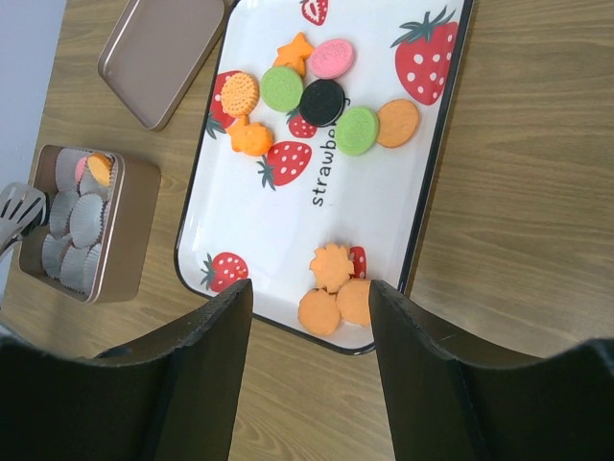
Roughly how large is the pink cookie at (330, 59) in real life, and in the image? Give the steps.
Real span ≈ 4.2 cm
Opposite edges: (313, 72), (350, 45)
Span in pixels = √((350 - 313)² + (72 - 45)²) = 46 px
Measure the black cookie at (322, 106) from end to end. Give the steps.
Real span ≈ 4.4 cm
Opposite edges: (322, 80), (322, 126)
Span in pixels = 126 - 80 = 46 px
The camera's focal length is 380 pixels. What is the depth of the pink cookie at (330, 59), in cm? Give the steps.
Distance = focal length · real span / span in pixels = 380 · 4.2 / 46 = 34.7 cm
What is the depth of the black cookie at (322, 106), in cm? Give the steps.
Distance = focal length · real span / span in pixels = 380 · 4.4 / 46 = 36.3 cm
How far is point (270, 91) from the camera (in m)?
0.372
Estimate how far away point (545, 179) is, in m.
0.276
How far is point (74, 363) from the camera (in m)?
0.043
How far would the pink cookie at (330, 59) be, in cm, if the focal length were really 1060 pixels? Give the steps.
Distance = focal length · real span / span in pixels = 1060 · 4.2 / 46 = 96.8 cm
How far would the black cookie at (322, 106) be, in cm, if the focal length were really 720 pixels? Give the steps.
Distance = focal length · real span / span in pixels = 720 · 4.4 / 46 = 68.9 cm
